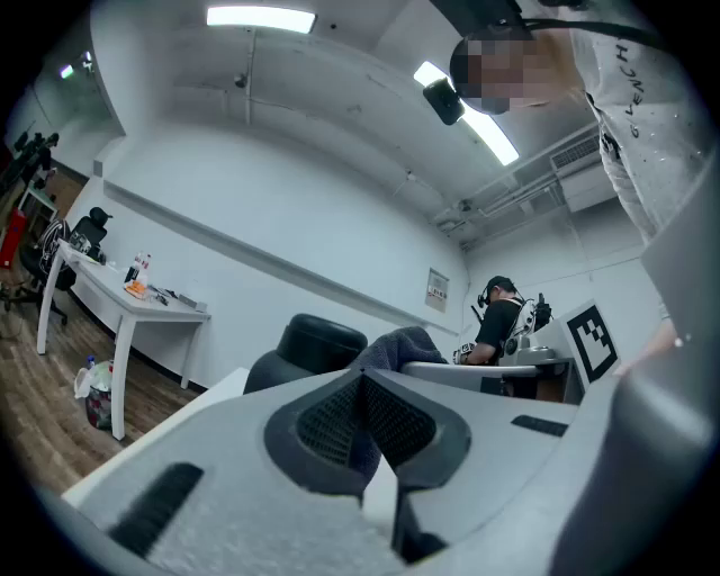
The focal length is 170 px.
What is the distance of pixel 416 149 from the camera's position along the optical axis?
1730 millimetres

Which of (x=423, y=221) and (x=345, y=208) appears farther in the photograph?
(x=423, y=221)

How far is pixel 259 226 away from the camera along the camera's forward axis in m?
1.507

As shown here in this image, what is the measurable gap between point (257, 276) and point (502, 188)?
3265mm

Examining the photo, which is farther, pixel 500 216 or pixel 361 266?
pixel 500 216

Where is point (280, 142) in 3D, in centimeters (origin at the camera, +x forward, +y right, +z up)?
(171.9, -105.4, 191.2)

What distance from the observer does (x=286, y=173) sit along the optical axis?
1698 millimetres

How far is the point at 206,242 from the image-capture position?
4.316 feet

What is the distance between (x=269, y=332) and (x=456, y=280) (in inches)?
110.87

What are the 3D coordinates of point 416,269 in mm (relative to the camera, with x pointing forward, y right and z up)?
(2301, 783, 245)

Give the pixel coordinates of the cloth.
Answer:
[398, 343]

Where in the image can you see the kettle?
(307,350)

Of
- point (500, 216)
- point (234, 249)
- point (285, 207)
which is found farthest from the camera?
point (500, 216)

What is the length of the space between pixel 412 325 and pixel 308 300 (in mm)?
1387

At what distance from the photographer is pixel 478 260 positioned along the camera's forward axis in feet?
8.853

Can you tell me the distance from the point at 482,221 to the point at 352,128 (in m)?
2.398

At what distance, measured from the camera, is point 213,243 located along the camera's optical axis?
1.346m

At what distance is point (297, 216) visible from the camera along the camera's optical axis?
169.1cm

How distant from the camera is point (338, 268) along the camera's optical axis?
5.938 ft
